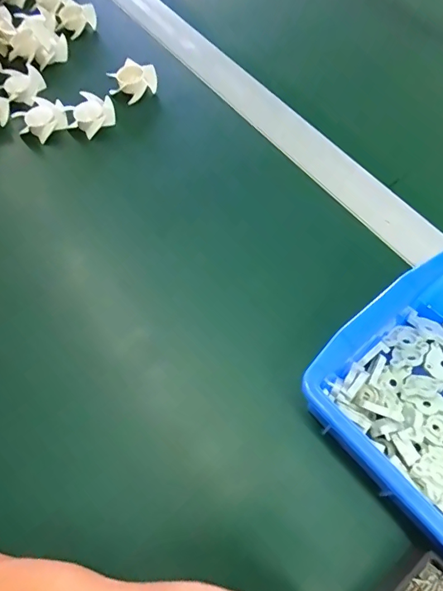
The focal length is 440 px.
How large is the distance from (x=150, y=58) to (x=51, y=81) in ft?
0.34

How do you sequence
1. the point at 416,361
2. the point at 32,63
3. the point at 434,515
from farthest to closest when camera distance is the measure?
the point at 32,63, the point at 416,361, the point at 434,515

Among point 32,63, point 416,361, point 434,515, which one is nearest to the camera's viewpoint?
point 434,515

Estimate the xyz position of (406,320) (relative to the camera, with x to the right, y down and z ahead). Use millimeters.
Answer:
(128, 18, 302)

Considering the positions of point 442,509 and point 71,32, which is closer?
point 442,509

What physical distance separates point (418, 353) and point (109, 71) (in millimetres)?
381

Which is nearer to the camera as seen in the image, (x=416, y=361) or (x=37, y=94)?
(x=416, y=361)

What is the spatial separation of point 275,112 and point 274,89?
1092mm

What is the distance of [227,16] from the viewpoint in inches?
48.97

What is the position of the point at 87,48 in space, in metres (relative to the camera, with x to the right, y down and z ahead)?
(-0.138, -0.254, 0.448)

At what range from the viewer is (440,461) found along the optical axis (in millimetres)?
243

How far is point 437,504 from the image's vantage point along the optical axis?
23.2 cm

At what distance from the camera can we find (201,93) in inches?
16.80

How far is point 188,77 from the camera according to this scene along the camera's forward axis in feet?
1.39

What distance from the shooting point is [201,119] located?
43.0cm

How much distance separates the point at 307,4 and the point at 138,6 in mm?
927

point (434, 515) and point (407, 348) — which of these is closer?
point (434, 515)

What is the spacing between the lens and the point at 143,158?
1.384 feet

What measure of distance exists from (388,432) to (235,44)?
137.6 cm

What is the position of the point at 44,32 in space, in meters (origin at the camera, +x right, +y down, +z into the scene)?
(-0.173, -0.257, 0.426)

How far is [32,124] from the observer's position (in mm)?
407

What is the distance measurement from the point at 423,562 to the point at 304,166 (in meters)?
0.33

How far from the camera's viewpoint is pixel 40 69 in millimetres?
429
